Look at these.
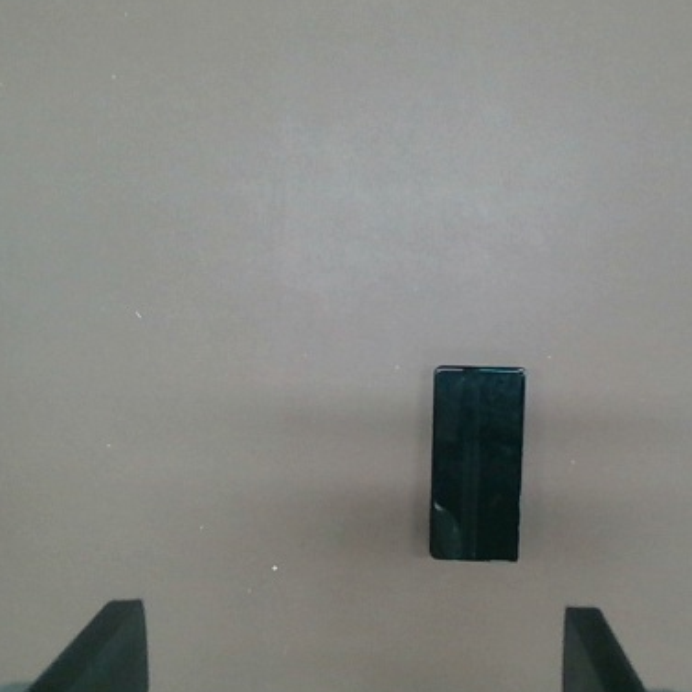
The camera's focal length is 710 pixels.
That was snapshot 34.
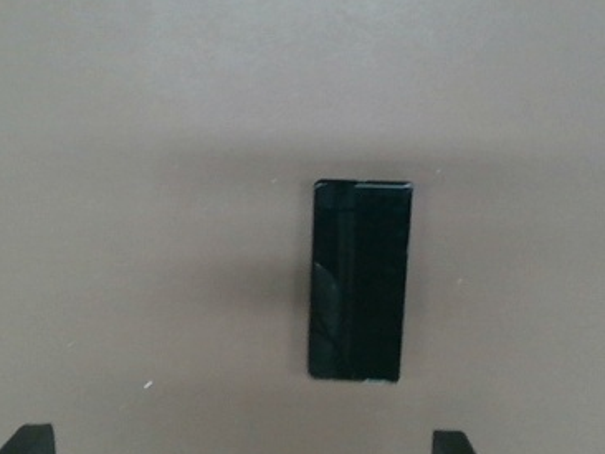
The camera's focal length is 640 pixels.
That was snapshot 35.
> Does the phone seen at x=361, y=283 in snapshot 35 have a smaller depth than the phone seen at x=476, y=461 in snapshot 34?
yes
